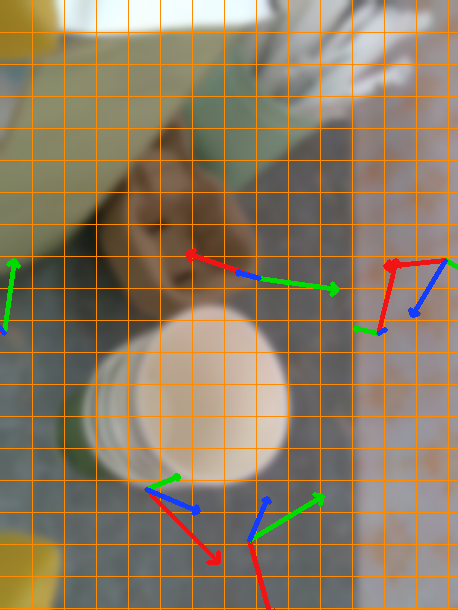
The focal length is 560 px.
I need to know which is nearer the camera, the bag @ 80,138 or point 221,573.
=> The bag @ 80,138.
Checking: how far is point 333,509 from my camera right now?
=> 519mm.
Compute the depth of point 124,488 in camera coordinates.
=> 416mm.
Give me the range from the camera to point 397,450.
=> 527mm.
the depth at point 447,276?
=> 540mm.
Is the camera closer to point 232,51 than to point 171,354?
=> No.
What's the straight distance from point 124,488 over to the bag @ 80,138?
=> 266mm.
